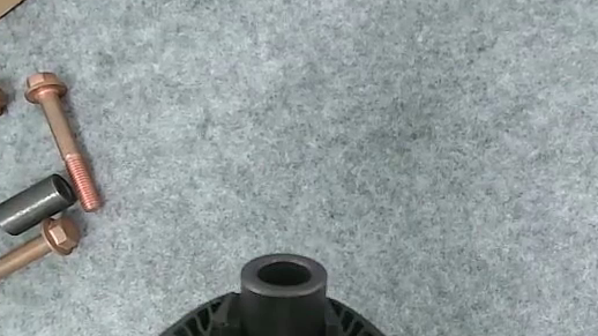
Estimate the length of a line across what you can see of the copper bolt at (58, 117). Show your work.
Physical span ≈ 7.0 cm
Endpoints: (36, 73), (101, 199)
Span in the image = √((101 - 36)² + (199 - 73)²) = 142 px
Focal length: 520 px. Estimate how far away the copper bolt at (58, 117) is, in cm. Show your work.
Distance from the camera = focal length · physical span / span in the image = 520 · 7.0 / 142 = 25.6 cm
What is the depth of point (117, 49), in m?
0.278
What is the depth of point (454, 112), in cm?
25.9
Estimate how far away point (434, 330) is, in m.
0.248
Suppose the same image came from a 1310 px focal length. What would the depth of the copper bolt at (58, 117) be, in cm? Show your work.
Distance from the camera = focal length · physical span / span in the image = 1310 · 7.0 / 142 = 64.6 cm
